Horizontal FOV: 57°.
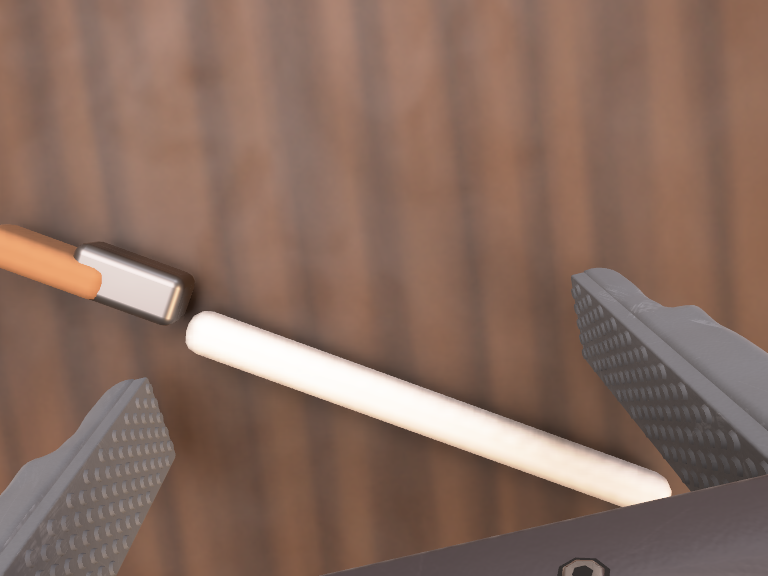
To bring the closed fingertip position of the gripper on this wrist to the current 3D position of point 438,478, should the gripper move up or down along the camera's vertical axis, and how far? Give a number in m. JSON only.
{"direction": "down", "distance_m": 0.034}

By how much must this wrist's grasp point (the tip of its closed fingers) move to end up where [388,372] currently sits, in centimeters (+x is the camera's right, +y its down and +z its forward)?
(0.6, 0.3, 1.6)

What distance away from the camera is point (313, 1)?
0.19 m

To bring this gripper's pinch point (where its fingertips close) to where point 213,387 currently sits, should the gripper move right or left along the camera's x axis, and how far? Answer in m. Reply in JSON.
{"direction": "left", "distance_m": 0.044}

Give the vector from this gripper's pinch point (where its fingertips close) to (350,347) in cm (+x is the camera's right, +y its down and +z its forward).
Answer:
(-0.5, -0.4, 1.5)

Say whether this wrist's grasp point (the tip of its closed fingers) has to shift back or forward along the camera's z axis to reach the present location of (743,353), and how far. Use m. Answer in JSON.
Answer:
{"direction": "back", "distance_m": 0.067}

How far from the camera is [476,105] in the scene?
192 millimetres

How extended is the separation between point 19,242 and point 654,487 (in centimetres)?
17.9

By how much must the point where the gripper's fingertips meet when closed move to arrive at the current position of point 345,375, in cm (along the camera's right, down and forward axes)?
(-0.6, 0.2, 0.3)

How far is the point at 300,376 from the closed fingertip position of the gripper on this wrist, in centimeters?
1.8

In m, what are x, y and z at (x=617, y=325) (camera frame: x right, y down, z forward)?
(0.048, 0.008, 0.147)

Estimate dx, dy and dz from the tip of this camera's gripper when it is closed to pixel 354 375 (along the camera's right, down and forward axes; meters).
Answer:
(-0.004, 0.002, 0.003)

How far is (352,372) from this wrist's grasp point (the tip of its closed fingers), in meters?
0.006

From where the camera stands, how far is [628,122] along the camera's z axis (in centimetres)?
19.2

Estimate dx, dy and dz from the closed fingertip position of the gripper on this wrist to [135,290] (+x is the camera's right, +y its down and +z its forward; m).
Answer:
(-0.060, -0.020, -0.002)

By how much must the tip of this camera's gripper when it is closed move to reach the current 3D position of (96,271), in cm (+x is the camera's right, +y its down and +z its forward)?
(-6.9, -2.5, -0.3)

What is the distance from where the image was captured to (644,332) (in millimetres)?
136

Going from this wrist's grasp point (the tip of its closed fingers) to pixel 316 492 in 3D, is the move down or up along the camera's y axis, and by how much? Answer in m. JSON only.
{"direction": "down", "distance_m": 0.038}
